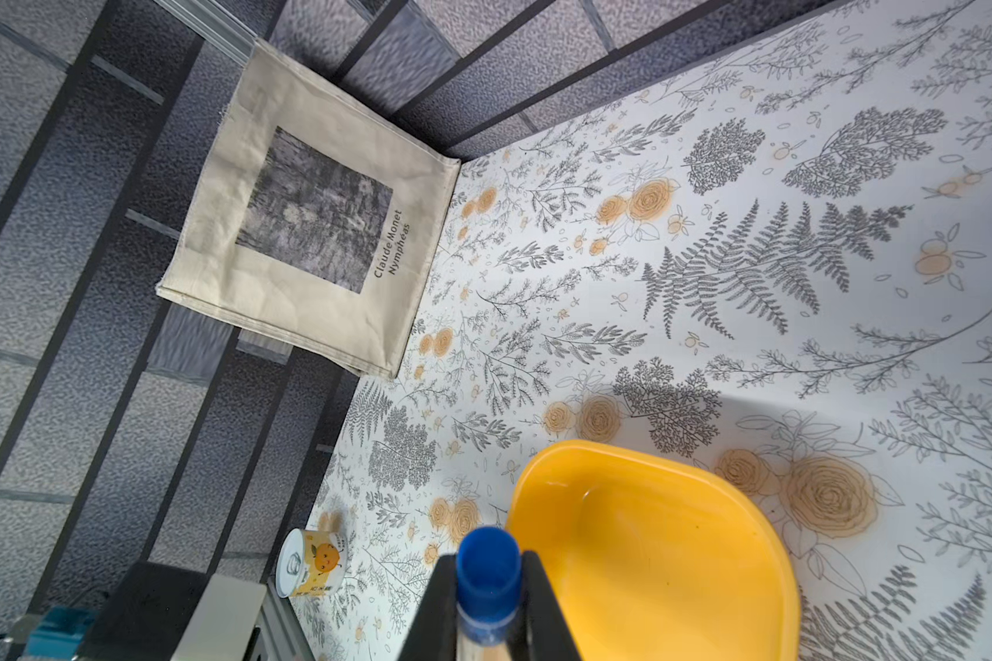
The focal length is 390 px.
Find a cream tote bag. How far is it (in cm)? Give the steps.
Pixel: (312, 211)
Endpoints: (273, 338), (363, 106)
Span in the image = √((363 - 273)² + (338 - 106)²) = 249 px
Physical span ≈ 34.9 cm
Distance = focal length × physical span / span in the image = 390 × 34.9 / 249 = 54.7 cm
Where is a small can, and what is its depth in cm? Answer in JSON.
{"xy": [314, 558], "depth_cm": 49.1}
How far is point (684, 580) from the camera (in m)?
0.24
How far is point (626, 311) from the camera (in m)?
0.34
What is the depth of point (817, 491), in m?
0.22
